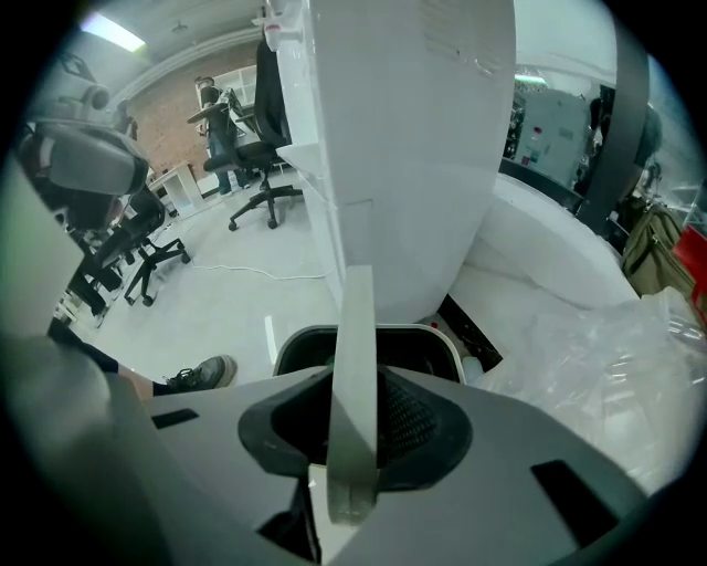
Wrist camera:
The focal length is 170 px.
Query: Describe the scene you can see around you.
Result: You are in a bright workspace with a pale floor, black wheeled office chairs and a brick wall in the background, where a person is standing. A large white panel or cabinet rises in front of you, with a dark-lined bin at its base. Clear plastic and an olive-green bag are on the right, and someone's shoe shows on the left.
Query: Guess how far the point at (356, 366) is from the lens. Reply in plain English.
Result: Depth: 9.1 centimeters.
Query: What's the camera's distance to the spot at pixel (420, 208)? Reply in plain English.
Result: Around 18.7 centimeters.
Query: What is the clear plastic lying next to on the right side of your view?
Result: The clear plastic is next to an olive-green bag and something red.
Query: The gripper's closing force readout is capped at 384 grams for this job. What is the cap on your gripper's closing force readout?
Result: 384 grams
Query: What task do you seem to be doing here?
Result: Possibly putting something in a bin
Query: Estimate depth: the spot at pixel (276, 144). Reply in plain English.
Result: Approximately 73.5 centimeters.
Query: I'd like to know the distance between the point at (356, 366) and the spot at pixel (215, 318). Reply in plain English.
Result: About 73.2 centimeters apart.
